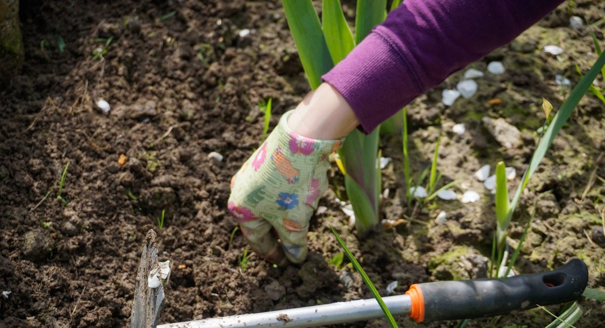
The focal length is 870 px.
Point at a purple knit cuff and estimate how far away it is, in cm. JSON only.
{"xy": [375, 80], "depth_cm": 77.1}
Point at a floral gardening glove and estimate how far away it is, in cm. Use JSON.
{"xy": [281, 191], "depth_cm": 81.3}
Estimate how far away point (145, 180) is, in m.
0.90
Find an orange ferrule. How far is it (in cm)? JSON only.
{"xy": [416, 302], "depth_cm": 77.6}
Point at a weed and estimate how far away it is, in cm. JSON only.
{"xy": [62, 184], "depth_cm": 85.2}
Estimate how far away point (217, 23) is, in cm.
105.7
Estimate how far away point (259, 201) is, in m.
0.82
